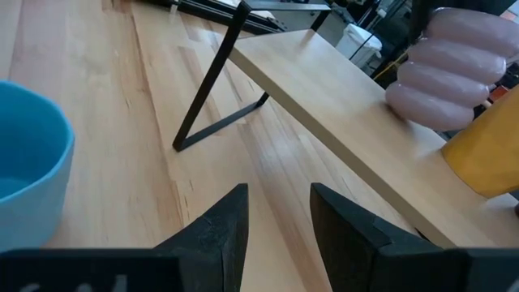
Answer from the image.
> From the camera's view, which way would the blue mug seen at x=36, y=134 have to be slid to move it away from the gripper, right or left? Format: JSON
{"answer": "left"}
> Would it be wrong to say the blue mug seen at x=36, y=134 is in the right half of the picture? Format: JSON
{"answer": "yes"}
